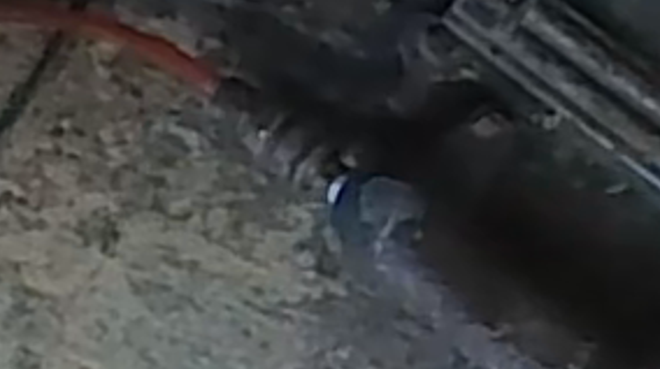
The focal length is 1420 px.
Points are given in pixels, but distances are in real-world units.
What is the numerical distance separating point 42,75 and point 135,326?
0.353 feet

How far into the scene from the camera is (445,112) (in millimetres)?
526

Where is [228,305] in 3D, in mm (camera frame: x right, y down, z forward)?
(-36, 44, 511)

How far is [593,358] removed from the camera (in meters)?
0.458

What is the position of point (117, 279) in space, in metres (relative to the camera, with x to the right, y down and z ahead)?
(-0.077, 0.035, 0.516)

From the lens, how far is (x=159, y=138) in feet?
1.763

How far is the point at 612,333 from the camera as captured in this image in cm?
46.8

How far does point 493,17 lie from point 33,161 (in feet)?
0.590

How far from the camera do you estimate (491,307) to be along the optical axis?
468 millimetres

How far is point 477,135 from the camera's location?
1.657 ft

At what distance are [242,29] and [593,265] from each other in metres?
0.167

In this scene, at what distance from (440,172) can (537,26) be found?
0.245 ft

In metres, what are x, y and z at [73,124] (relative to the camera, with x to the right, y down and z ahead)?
(-0.097, -0.023, 0.539)

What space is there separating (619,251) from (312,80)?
0.133m

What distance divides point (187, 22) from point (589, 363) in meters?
0.209

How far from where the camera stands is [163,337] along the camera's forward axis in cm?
50.6

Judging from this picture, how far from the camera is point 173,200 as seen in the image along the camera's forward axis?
0.528 m

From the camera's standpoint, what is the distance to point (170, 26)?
1.815 ft
